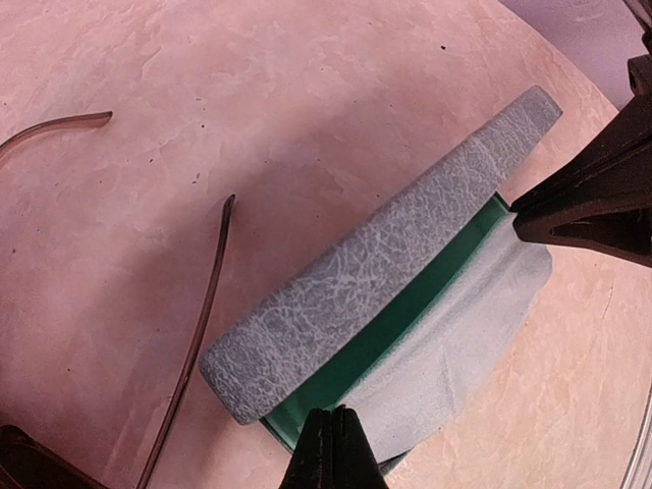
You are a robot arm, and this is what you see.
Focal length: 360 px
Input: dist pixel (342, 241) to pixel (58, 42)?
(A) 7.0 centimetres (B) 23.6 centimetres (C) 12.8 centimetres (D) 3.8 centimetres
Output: B
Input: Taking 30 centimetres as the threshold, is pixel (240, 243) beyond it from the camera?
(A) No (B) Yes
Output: A
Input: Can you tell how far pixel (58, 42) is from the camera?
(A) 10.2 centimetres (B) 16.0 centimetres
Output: B
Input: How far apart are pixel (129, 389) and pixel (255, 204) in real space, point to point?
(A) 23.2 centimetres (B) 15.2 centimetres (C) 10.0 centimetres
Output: C
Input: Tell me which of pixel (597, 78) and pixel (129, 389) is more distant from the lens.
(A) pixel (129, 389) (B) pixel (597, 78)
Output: B
